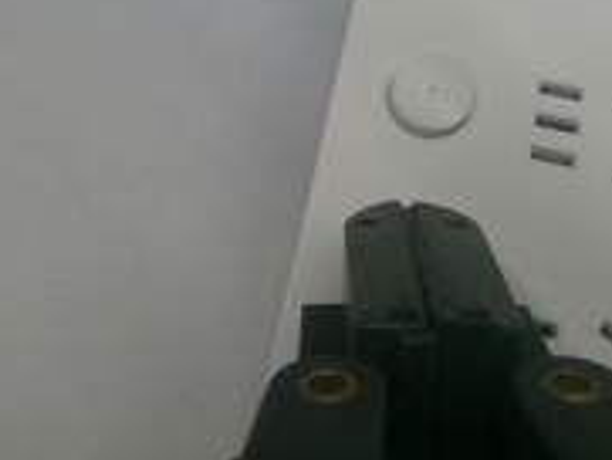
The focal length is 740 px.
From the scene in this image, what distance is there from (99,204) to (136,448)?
0.048m

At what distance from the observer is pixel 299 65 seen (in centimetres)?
16.0

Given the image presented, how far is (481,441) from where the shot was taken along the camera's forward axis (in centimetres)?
7.4

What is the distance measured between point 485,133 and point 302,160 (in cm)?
4.4

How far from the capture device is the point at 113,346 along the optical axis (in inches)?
5.57

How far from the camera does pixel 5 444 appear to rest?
13.6 centimetres

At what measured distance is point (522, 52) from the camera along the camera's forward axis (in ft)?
0.412

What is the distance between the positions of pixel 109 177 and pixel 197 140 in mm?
19

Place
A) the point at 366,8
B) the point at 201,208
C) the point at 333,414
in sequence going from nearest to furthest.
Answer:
the point at 333,414
the point at 366,8
the point at 201,208

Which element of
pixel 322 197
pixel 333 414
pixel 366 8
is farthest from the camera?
pixel 366 8

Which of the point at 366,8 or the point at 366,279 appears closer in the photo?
the point at 366,279

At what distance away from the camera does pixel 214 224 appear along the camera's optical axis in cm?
14.9

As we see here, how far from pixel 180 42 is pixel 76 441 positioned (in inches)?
3.33

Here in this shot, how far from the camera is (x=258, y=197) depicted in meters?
0.151

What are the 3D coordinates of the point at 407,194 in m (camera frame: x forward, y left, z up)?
(0.115, -0.016, 0.006)

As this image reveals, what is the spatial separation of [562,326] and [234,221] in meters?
0.068

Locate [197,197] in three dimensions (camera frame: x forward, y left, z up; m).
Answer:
(0.150, 0.022, 0.007)

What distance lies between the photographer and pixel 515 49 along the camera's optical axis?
0.126 metres

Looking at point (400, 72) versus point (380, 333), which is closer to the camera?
point (380, 333)

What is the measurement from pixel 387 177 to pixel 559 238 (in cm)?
2.9

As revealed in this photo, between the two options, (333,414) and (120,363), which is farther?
(120,363)

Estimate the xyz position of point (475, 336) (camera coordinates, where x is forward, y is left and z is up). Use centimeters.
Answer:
(7.2, -1.7, -1.0)

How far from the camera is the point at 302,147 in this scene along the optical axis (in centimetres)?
15.4
